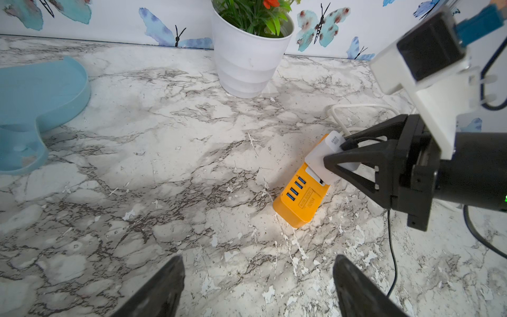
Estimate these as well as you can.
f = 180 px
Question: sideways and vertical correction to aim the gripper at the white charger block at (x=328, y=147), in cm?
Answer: right by 8.7 centimeters, up by 0.6 centimeters

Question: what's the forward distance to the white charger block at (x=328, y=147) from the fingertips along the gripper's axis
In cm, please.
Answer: 13.5 centimeters

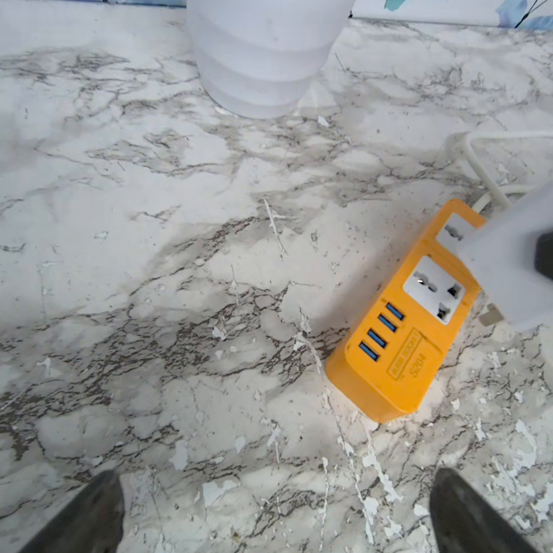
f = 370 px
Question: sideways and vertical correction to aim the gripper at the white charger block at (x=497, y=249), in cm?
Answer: right by 9.9 centimeters, up by 2.5 centimeters

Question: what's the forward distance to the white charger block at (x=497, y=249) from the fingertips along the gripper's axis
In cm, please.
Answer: 8.6 centimeters

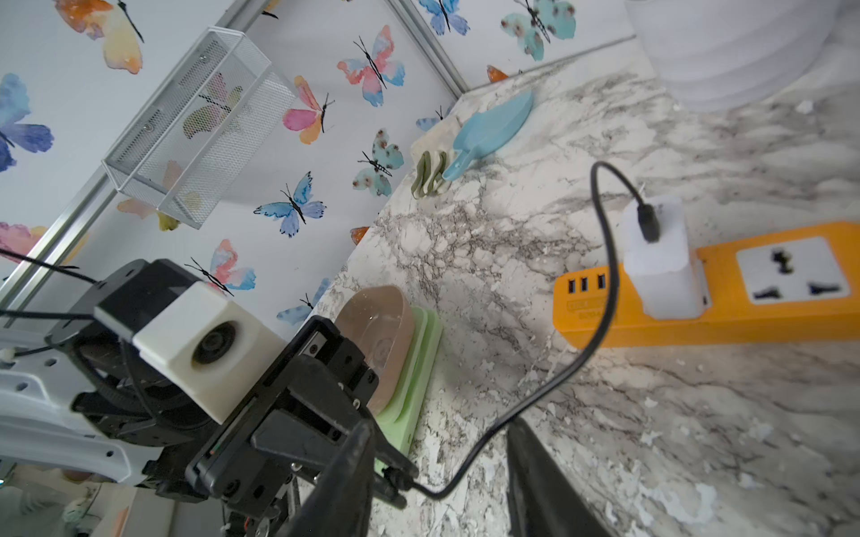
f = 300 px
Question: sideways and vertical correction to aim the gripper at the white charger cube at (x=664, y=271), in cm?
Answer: right by 11.7 centimeters, up by 1.7 centimeters

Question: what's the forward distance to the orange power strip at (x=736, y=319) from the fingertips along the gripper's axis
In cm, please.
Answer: 7.4 centimeters

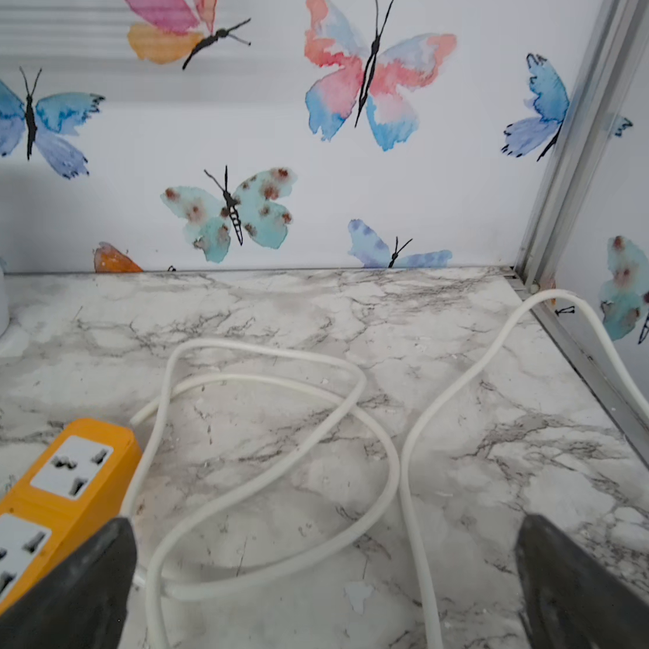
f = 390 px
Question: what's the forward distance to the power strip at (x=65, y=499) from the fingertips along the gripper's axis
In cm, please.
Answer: 8.9 centimeters

